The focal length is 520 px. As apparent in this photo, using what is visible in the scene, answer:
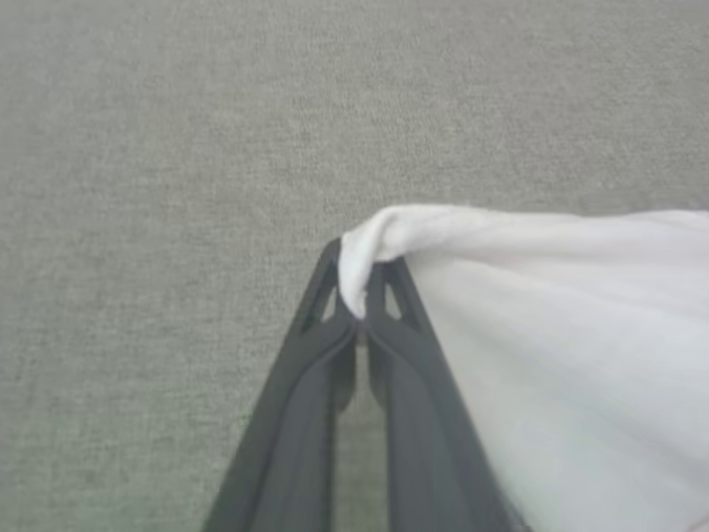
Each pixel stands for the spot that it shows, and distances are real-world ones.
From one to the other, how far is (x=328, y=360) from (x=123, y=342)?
0.338ft

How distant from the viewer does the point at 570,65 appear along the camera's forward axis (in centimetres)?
23.5

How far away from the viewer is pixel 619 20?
0.26 meters

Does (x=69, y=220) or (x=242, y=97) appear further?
(x=242, y=97)

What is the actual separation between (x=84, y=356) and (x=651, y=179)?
20.8 centimetres

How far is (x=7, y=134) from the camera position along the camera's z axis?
0.671 feet

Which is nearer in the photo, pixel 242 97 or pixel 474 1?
pixel 242 97

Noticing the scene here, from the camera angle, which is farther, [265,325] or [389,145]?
[389,145]

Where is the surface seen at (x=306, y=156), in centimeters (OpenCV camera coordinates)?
(-1.8, -4.3, 19.7)

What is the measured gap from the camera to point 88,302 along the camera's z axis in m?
0.16

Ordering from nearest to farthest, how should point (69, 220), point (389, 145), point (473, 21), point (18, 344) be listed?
point (18, 344) < point (69, 220) < point (389, 145) < point (473, 21)

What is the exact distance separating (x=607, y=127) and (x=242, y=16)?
190 mm

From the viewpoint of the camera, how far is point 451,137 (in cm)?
20.5

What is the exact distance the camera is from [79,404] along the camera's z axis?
0.481ft

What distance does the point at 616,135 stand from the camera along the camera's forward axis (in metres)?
0.21

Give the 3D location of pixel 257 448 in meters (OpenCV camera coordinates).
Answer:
(-0.011, 0.022, 0.064)

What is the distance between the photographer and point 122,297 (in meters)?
0.16

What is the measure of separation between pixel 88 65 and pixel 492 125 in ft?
0.61

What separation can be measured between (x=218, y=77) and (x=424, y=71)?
0.309 feet

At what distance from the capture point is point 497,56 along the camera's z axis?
238 millimetres

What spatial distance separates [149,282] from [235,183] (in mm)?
47

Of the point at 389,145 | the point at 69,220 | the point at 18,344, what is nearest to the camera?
the point at 18,344

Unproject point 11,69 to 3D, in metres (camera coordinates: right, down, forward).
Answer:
(-0.157, -0.089, 0.230)
